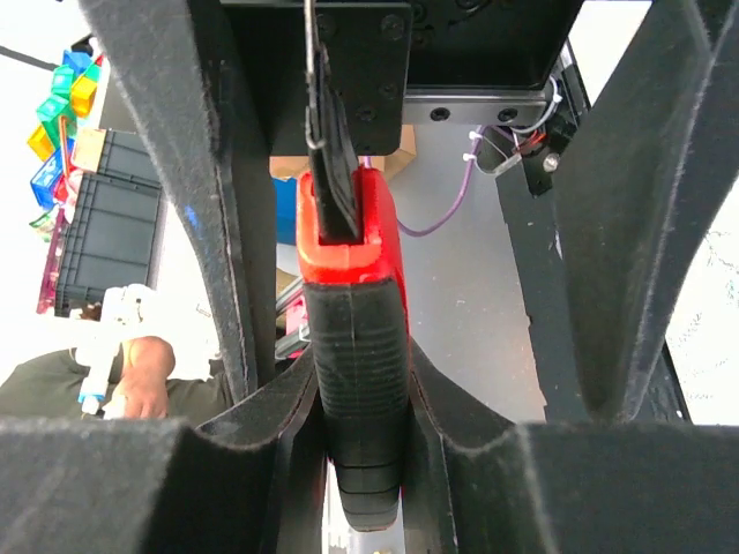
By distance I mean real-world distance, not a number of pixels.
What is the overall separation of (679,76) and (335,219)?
6.5cm

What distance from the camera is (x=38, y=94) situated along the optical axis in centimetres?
228.6

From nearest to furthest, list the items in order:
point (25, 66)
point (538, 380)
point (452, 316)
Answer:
point (538, 380) → point (452, 316) → point (25, 66)

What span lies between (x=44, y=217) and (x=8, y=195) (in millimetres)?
267

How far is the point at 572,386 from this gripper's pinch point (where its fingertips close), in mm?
332

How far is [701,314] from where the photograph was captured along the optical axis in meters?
0.336

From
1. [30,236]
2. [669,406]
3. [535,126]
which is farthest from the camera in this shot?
[30,236]

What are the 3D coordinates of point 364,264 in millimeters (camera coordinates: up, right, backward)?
(3, -1, -67)

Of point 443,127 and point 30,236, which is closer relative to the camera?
point 443,127

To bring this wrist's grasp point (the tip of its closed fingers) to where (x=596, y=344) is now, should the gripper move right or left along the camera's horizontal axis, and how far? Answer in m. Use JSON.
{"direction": "right", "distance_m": 0.054}

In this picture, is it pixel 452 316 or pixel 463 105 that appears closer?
pixel 463 105

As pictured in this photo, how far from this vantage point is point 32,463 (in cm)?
3.2

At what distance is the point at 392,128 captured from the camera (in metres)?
0.130

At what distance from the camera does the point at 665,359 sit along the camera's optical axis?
0.355 meters

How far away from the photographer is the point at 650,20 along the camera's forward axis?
8.5 cm

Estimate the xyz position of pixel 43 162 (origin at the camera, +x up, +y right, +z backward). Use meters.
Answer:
(0.580, -1.580, -2.168)

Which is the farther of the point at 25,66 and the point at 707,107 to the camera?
the point at 25,66

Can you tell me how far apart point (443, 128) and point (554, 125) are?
19.9cm

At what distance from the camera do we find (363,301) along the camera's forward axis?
0.073 meters

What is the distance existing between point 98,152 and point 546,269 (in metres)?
2.263

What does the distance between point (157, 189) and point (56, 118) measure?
21.27 inches

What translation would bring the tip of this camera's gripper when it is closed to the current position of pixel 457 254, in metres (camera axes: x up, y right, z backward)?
(0.054, 0.113, -0.429)

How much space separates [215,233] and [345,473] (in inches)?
2.31

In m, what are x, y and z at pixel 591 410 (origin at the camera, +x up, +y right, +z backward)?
(-0.030, 0.052, -0.106)

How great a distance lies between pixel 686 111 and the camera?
7.7 centimetres

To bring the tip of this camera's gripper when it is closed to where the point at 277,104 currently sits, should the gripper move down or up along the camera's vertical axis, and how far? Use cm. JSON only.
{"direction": "up", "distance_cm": 6.5}

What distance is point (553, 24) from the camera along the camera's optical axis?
0.385 feet
